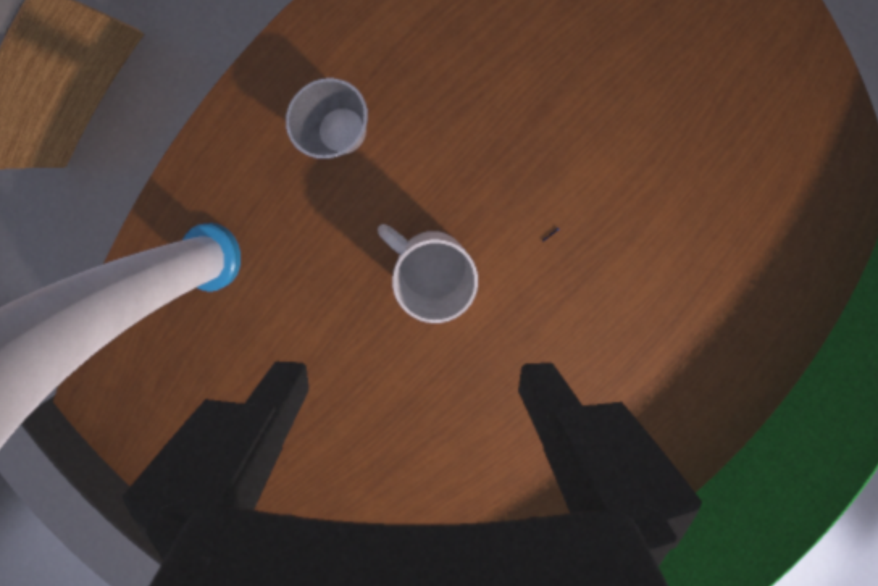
> Is the mug at pixel (431, 275) located at the right of the gripper, in this picture?
yes
> What distance is the cup at pixel (326, 118) from the robot's fingertips? (Unit: cm)
38.5 centimeters
> Sideways and up-down adjustment to point the claw at pixel (552, 221)? (Unit: cm)
17.1 centimeters right; 2.6 centimeters up
> Looking down from my wrist, is pixel (509, 307) off to my left?
no
> Guess how far pixel (509, 307) is from the lens. (Unit: cm)
46.6 centimeters
> Which way is pixel (593, 260) from the gripper, left or right?
right
